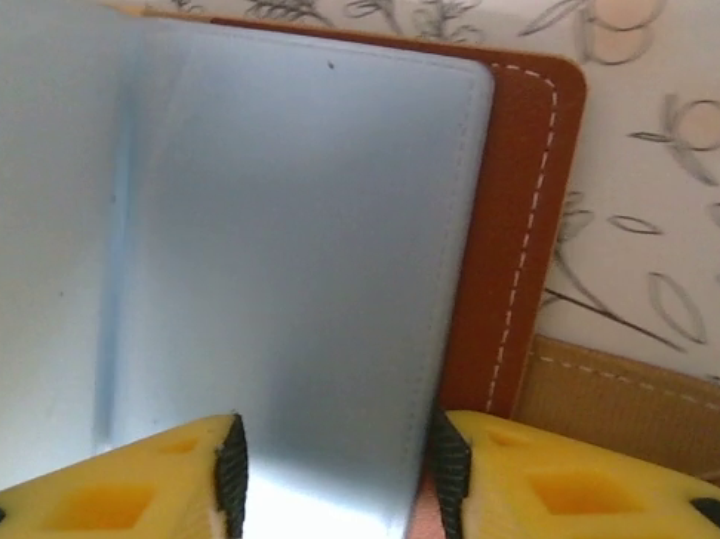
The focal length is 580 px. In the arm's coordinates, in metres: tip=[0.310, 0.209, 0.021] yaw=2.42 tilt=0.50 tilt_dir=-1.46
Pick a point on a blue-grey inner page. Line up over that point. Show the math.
Blue-grey inner page: pixel (289, 249)
Where the gripper would land: (356, 424)
Error right in the picture ≈ -0.010 m
Error up in the picture ≈ 0.030 m
Picture right, in the arm's axes = (cos(yaw), sin(yaw)) = (cos(2.42), sin(2.42)) = (-0.751, 0.661)
Picture up, in the arm's axes = (-sin(yaw), cos(yaw)) = (-0.661, -0.751)
Move = error right × picture right + error up × picture up = -0.010 × (-0.751, 0.661) + 0.030 × (-0.661, -0.751) = (-0.012, -0.029) m
Target = tip + move = (0.310, 0.209) + (-0.012, -0.029) = (0.298, 0.180) m
Distance to move = √((-0.012)² + (-0.029)²) = 0.031 m
Lined up already (within 0.02 m)? 0.031 ≥ 0.02, so no
